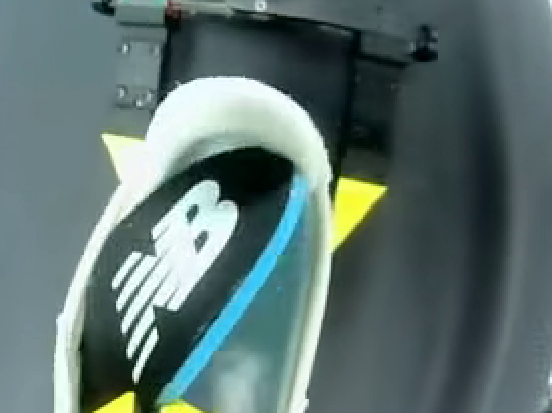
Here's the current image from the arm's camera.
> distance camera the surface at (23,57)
~0.216m
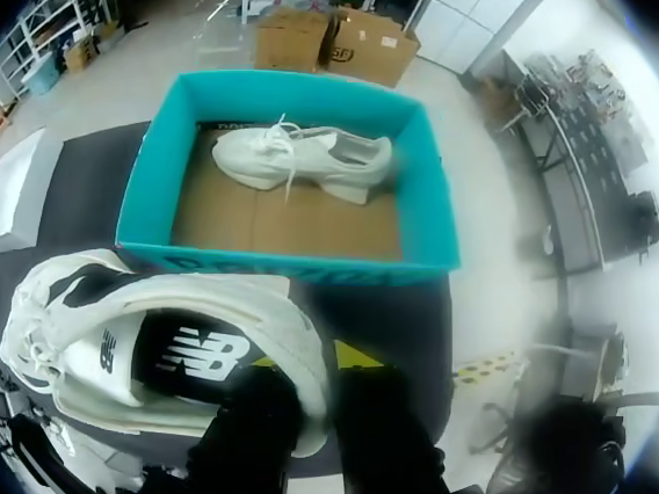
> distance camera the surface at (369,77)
~1.570m
